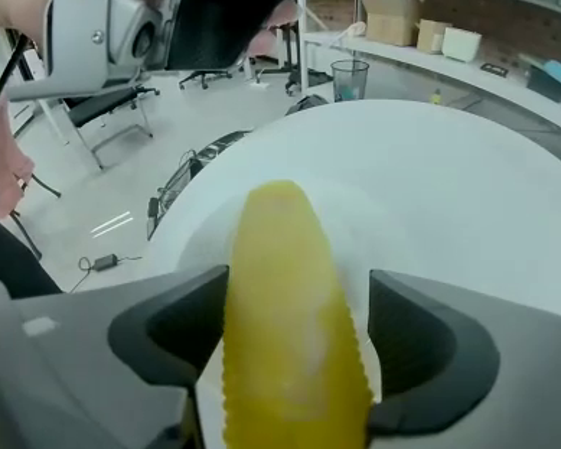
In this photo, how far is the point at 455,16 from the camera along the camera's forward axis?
2.129 feet

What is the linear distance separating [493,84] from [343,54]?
1.572 meters

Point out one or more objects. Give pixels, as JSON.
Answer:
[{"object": "yellow corn cob", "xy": [284, 363]}]

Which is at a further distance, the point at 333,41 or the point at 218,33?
the point at 333,41

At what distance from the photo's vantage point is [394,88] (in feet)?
4.071

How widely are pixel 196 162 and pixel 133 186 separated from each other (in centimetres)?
59.7

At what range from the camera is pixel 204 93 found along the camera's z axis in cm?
208.2

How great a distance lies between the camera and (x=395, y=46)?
0.700 meters

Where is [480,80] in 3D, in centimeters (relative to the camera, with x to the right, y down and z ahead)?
(72.7, -46.7, 47.5)

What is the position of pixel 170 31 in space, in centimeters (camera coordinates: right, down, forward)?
(-6.0, -9.4, 7.7)

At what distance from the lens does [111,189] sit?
4.237ft

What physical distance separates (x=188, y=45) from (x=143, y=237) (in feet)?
3.907

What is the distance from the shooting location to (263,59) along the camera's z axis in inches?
104.56

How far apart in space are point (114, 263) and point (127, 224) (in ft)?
0.802

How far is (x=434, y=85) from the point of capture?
3.358ft

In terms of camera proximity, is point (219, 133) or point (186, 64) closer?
point (186, 64)

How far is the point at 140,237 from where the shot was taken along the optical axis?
1064 mm

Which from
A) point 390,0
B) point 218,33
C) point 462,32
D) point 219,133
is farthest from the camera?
point 219,133
